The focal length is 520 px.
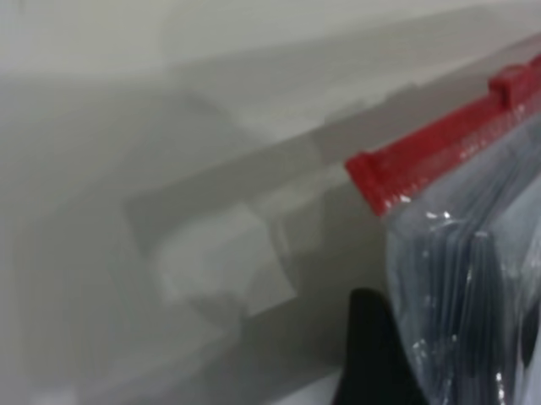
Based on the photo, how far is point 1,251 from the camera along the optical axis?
0.10 m
